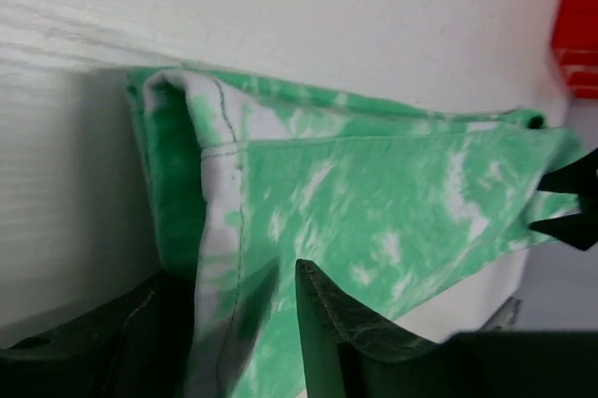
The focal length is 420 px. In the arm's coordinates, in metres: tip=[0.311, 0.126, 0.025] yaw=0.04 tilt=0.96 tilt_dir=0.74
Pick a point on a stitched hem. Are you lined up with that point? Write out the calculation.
Stitched hem: pixel (225, 176)
Spot straight below the gripper: (239, 269)
Error right in the image ≈ -0.020 m
Error up in the image ≈ 0.039 m
Image right, in the arm's axes = (cos(yaw), sin(yaw)) = (cos(0.04), sin(0.04)) = (0.999, 0.040)
Image up, in the arm's axes = (-sin(yaw), cos(yaw)) = (-0.040, 0.999)
Move = error right × image right + error up × image up = -0.020 × (0.999, 0.040) + 0.039 × (-0.040, 0.999) = (-0.022, 0.038) m
Target = tip + move = (0.311, 0.126) + (-0.022, 0.038) = (0.289, 0.164) m
Distance to move = √((-0.022)² + 0.038²) = 0.044 m
Lined up (within 0.02 m)? 0.044 ≥ 0.02, so no
